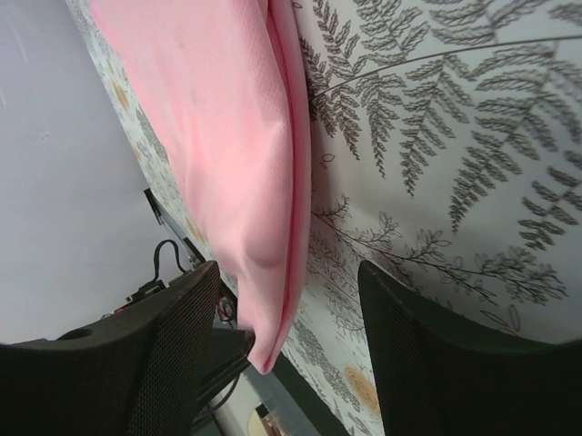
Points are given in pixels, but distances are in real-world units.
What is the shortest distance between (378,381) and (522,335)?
0.05 meters

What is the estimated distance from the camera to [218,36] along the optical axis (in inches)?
5.80

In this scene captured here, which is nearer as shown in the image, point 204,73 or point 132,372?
point 132,372

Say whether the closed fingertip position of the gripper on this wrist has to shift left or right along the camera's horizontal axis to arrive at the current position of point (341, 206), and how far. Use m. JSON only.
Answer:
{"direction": "right", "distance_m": 0.023}

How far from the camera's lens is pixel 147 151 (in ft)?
1.76

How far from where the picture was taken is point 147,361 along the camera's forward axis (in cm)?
7.8

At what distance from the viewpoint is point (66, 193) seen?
67.9 centimetres

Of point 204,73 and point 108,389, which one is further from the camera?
point 204,73

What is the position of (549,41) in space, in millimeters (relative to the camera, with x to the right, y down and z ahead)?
(50, -35, 68)

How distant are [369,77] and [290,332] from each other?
26.7 cm

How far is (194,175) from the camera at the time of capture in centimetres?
26.0

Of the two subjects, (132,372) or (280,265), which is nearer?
(132,372)

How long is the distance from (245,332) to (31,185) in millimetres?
656

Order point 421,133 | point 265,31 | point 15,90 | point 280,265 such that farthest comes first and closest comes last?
point 15,90 → point 280,265 → point 265,31 → point 421,133

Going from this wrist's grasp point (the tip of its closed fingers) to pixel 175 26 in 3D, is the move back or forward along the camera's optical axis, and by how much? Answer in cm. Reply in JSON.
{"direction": "forward", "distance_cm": 3.4}

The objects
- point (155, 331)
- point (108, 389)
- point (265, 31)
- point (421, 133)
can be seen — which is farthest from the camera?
point (265, 31)

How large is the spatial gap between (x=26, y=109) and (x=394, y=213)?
2.259ft

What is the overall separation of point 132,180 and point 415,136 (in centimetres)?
74.0

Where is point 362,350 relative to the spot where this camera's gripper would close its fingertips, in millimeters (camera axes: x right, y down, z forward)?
(44, 57, 63)

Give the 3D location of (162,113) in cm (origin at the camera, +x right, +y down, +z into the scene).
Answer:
(-9.9, -8.3, 27.4)

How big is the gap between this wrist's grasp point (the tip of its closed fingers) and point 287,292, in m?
0.01

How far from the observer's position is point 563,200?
79 mm

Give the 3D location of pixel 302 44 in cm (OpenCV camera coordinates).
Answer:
(0.4, -6.4, 12.8)

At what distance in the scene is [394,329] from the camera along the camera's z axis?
0.326ft

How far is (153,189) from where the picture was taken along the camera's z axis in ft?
2.27

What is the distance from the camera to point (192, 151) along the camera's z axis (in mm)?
244
